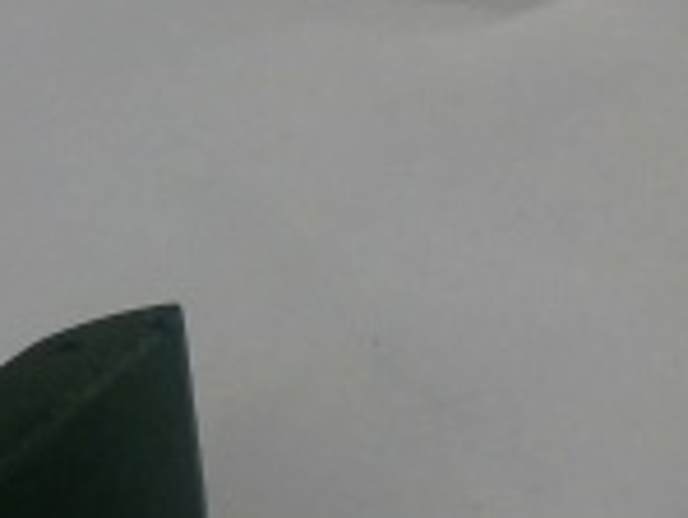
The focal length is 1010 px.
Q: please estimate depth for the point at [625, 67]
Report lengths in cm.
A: Roughly 27.8 cm from the viewpoint.
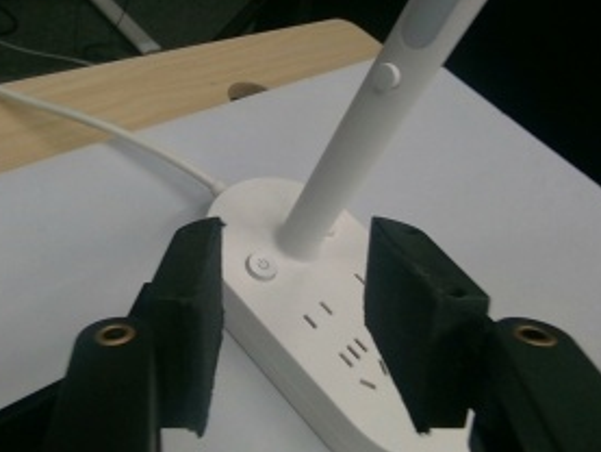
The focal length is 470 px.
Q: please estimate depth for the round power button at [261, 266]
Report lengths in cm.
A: Roughly 23.7 cm from the viewpoint.
